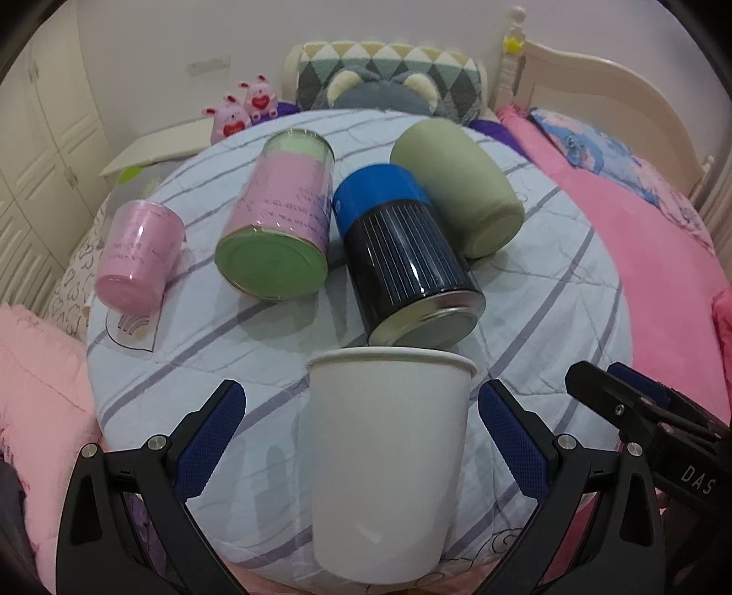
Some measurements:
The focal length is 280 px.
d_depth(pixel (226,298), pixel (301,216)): 1.3 inches.
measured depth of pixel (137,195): 30.3 inches.
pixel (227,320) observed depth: 6.6 inches.
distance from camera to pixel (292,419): 5.4 inches.
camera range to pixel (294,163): 6.7 inches.
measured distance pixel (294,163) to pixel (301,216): 2.1 inches.
